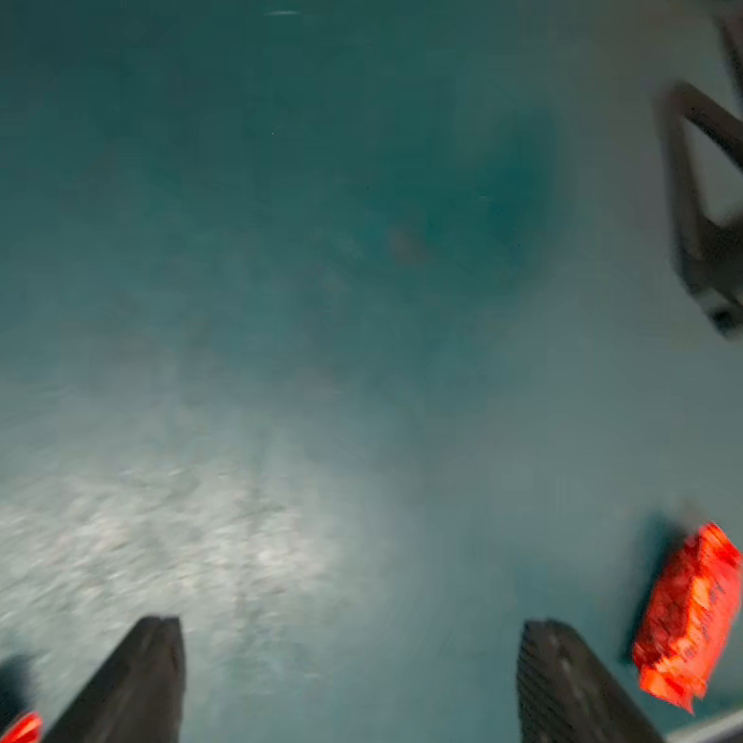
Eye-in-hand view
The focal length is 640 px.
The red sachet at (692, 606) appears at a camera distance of 36 centimetres.
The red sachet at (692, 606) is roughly 5 centimetres across.
